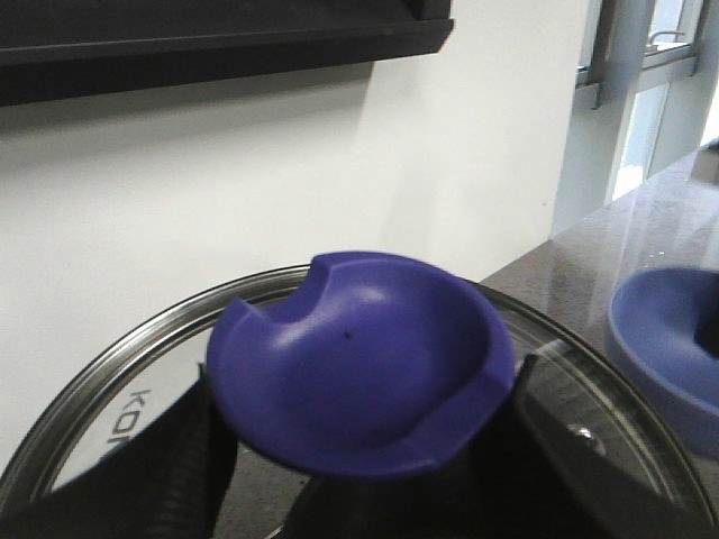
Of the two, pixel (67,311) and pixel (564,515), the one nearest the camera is pixel (564,515).
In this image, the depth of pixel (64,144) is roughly 30.4 cm.
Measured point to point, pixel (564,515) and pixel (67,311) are 33.1 cm apart.
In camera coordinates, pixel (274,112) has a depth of 39.9 cm.
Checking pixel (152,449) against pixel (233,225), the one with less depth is pixel (152,449).
